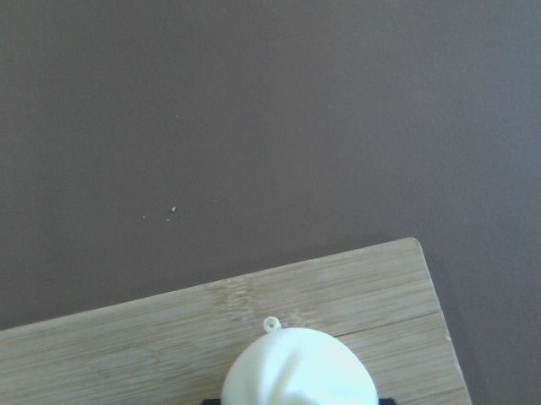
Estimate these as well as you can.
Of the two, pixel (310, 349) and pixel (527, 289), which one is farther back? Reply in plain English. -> Comparing pixel (310, 349) with pixel (527, 289), the object at greater depth is pixel (527, 289).
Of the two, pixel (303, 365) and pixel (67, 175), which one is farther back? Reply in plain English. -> Comparing pixel (303, 365) with pixel (67, 175), the object at greater depth is pixel (67, 175).
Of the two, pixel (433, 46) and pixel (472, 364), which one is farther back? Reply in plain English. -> Comparing pixel (433, 46) with pixel (472, 364), the object at greater depth is pixel (433, 46).
